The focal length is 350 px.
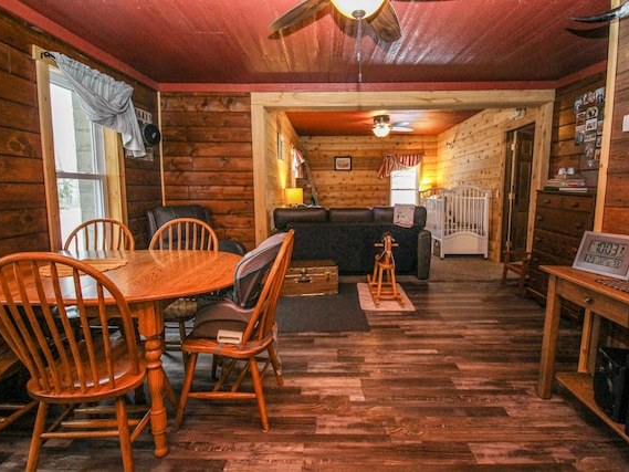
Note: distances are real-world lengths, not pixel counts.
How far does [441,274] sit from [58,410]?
3.99 meters

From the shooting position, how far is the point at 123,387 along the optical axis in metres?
1.36

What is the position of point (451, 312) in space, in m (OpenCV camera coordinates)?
(1.26, 0.70, 3.18)

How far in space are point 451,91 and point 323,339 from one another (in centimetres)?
318

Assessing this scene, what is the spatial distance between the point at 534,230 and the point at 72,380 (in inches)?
144

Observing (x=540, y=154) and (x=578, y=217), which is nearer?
(x=578, y=217)

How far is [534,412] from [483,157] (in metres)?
5.09

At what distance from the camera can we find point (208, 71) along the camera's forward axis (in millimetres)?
3674

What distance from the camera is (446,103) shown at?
4.05 meters

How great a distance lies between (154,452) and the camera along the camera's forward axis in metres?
1.58

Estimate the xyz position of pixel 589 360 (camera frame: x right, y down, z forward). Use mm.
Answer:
(1551, 703, 1921)

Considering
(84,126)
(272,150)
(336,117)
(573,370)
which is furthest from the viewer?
(336,117)

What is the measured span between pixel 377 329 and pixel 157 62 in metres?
3.18

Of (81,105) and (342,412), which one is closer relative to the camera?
(342,412)

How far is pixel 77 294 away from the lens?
1.23m

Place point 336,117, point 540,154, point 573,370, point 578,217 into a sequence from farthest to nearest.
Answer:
1. point 336,117
2. point 540,154
3. point 578,217
4. point 573,370

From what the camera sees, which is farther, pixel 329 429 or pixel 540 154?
pixel 540 154

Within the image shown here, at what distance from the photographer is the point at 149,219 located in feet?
12.4

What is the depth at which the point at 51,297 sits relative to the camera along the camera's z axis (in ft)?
4.47

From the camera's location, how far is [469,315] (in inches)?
122

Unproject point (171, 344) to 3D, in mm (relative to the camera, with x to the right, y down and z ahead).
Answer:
(-933, 713, 2368)

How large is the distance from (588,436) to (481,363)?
27.3 inches

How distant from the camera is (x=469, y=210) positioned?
18.6ft
